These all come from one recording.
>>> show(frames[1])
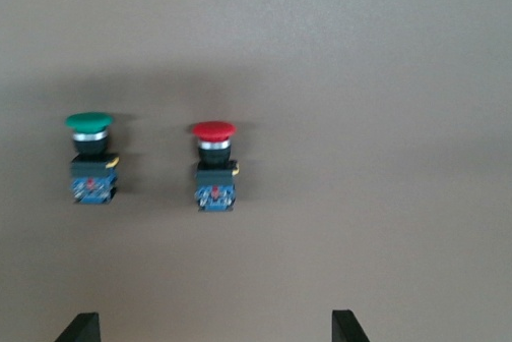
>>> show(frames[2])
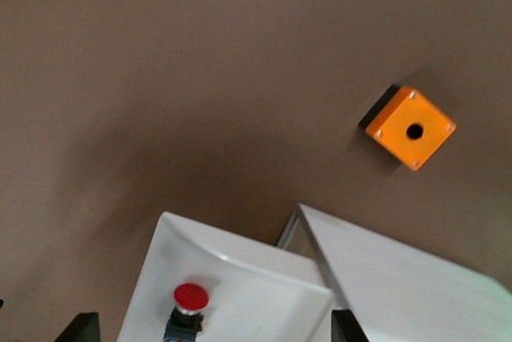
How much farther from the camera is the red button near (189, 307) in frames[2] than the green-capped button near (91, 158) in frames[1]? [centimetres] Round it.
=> 5 cm.
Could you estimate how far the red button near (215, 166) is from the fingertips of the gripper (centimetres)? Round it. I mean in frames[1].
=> Approx. 21 cm.
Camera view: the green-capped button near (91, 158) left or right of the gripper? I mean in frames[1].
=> Left.
